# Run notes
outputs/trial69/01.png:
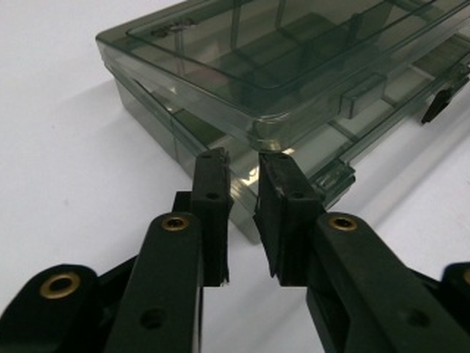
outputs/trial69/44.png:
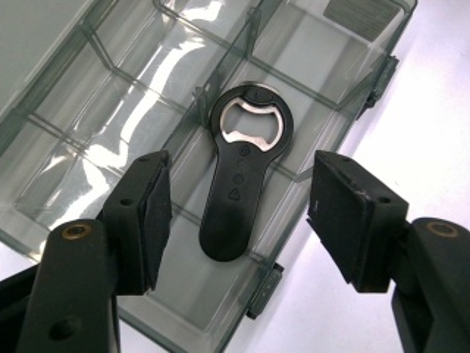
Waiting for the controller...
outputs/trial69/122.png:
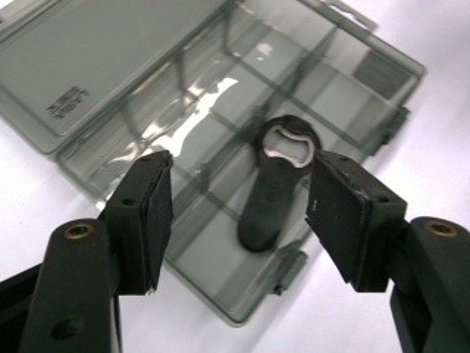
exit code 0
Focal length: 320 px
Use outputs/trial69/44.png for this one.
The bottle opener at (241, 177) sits 16.6cm from the camera.
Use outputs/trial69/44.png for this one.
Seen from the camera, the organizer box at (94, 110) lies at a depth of 17.8cm.
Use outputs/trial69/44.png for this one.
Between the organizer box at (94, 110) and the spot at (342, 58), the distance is 14.9cm.
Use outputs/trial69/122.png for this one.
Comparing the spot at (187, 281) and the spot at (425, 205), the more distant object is the spot at (425, 205).
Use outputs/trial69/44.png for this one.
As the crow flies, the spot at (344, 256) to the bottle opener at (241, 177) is 8.4cm.
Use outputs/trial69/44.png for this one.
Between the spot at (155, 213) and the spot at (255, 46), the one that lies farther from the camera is the spot at (255, 46).
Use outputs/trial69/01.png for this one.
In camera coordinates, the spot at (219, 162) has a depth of 9.7cm.
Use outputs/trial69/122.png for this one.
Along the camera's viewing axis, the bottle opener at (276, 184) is 20.3cm out.
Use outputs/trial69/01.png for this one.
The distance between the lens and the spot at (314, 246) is 7.7cm.
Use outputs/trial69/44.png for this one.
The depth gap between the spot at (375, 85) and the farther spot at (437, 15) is 4.9cm.
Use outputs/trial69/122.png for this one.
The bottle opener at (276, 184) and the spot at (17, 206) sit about 16.5cm from each other.
